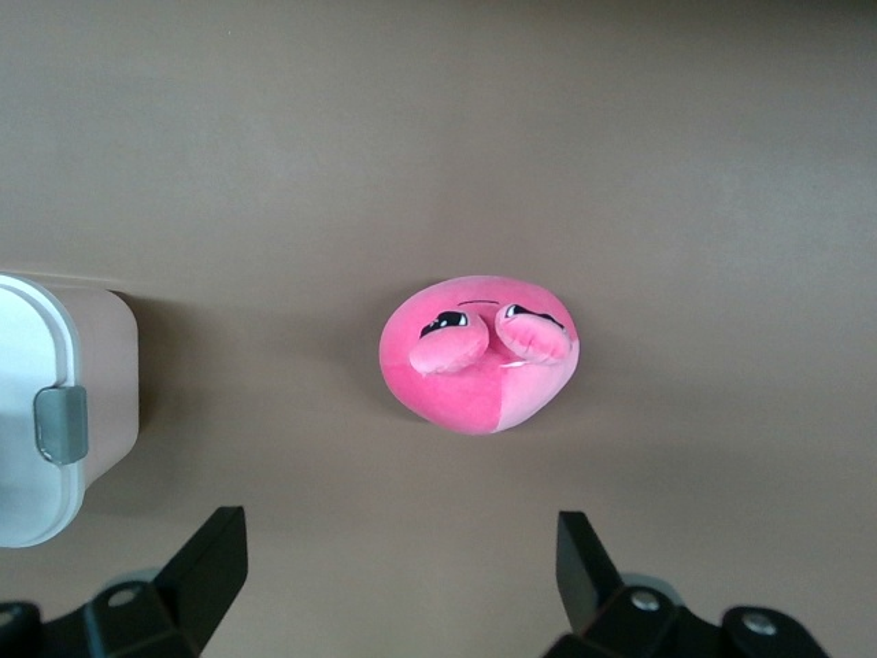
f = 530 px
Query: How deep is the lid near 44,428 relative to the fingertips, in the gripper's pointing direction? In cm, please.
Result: Approx. 24.9 cm
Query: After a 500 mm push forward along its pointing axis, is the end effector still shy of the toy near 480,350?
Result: No
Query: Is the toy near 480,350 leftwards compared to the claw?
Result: No
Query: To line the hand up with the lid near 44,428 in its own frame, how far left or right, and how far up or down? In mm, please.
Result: Left by 299 mm and down by 45 mm
